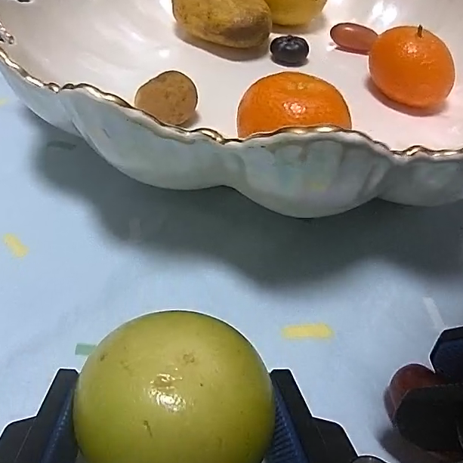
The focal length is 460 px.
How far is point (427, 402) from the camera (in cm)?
9.1
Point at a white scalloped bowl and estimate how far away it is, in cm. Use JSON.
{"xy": [96, 30], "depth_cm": 24.3}
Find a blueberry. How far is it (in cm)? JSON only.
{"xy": [289, 50], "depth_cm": 23.1}
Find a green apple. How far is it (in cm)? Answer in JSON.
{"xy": [171, 398], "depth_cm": 8.5}
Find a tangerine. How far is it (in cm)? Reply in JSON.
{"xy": [289, 98], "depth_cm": 15.7}
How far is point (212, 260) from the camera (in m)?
0.165
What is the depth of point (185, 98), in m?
0.194
